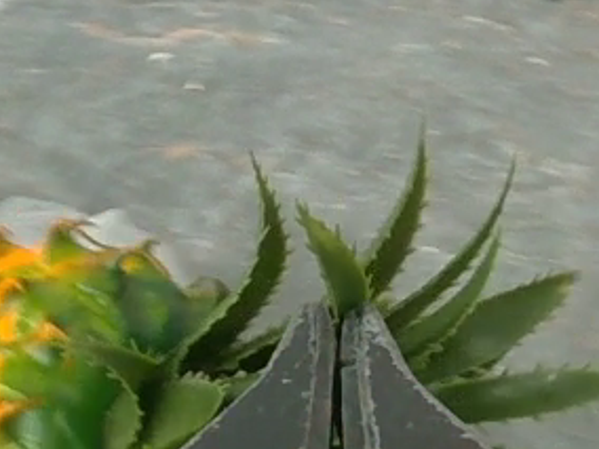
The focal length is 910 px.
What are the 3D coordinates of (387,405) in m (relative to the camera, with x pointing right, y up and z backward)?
(0.010, -0.019, -0.098)

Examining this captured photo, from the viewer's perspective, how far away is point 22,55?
2.343 feet

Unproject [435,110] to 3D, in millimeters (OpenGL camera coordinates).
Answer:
(84, 69, -552)

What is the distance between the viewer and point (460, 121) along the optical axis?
21.33 inches

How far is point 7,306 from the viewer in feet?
0.627

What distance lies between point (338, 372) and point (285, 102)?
492 mm

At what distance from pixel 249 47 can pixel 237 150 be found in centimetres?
9.2

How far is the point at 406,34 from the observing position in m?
0.596

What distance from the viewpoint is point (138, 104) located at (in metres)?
0.641

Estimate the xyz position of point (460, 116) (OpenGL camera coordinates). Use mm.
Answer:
(98, 65, -543)

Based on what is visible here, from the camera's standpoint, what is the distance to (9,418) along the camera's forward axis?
17.0 cm

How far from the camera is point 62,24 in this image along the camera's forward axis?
722 mm

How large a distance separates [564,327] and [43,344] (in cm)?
32.5

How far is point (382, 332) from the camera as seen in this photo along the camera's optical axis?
0.414 ft

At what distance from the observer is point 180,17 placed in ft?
2.234

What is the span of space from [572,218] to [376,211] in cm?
11.1
